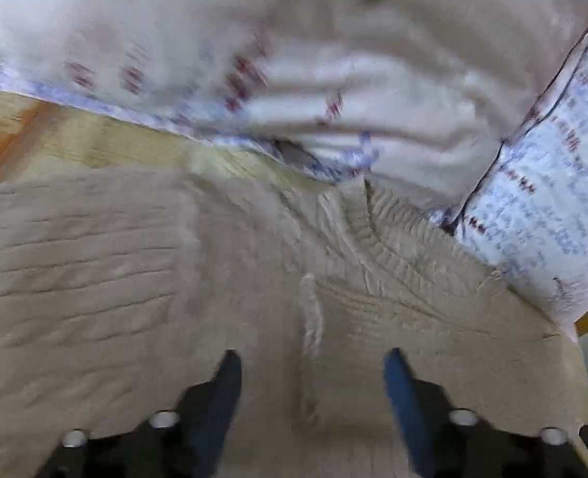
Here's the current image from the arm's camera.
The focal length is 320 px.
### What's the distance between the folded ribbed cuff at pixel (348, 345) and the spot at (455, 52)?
~20.6 cm

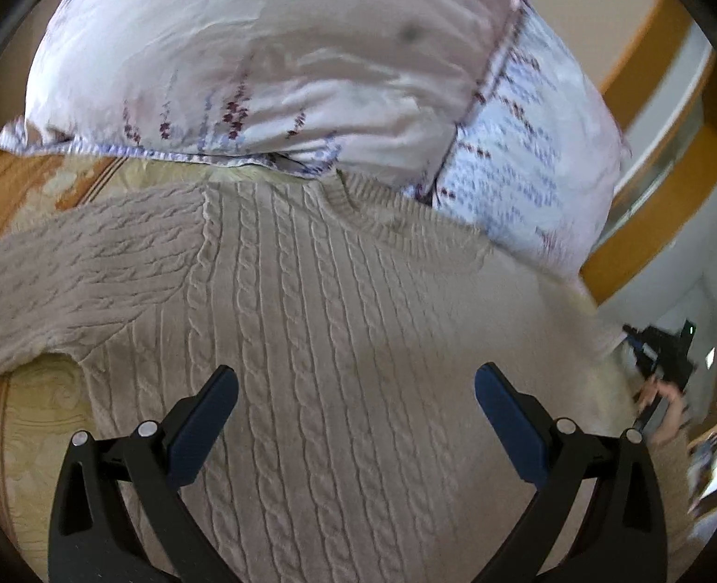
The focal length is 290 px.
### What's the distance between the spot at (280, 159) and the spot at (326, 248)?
~11.9 cm

